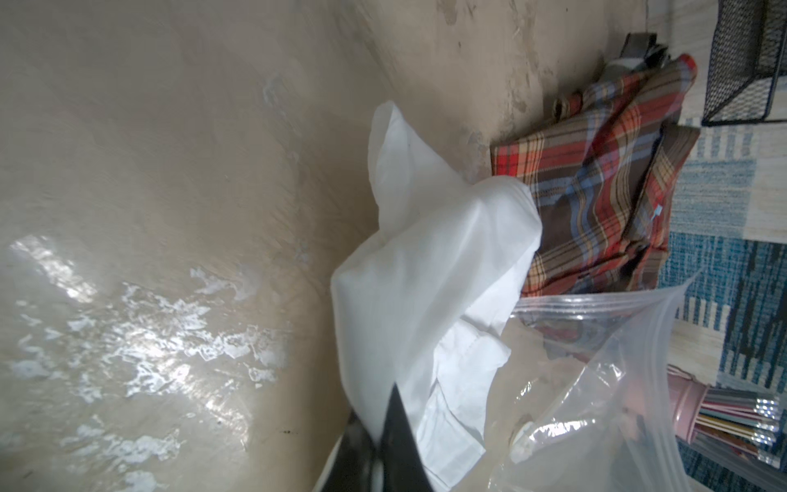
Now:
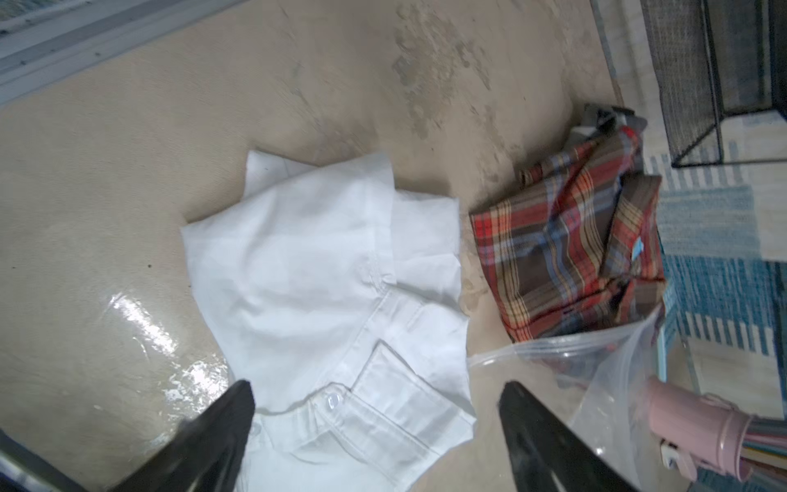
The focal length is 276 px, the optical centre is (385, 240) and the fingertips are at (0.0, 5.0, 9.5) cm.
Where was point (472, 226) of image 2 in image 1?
[493, 163]
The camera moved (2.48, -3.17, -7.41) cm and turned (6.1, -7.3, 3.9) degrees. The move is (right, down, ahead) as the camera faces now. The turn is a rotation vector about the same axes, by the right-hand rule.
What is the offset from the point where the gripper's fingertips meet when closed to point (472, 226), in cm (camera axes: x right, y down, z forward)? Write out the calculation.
Match in image 1: (493, 163)
Lens distortion: small
With the camera's turn undone = (493, 163) rotated by (-6.1, 7.3, -3.9) degrees = (528, 182)
Disparity in x = 528 - 472 = 56 px
Pixels from centre = 528 - 385 = 143 px
Depth = (focal length * move right - pixels from centre * move ahead) / disparity = (276 * 2.48 - 143 * (-7.41)) / 56 = (684.48 - (-1059.63)) / 56 = 1744.11 / 56 = 31.1 cm
Right of the camera = (x - centre x) * depth / focal length = (472 - 385) * 31.1 / 276 = 9.8 cm
Down from the camera = (y - centre y) * depth / focal length = (226 - 240) * 31.1 / 276 = -1.6 cm
From the fingertips = (right, down, depth) - fingertips = (9.8, -1.6, 31.1) - (0.0, 5.0, 9.5) = (9.8, -6.6, 21.6) cm
Between the fingers? no
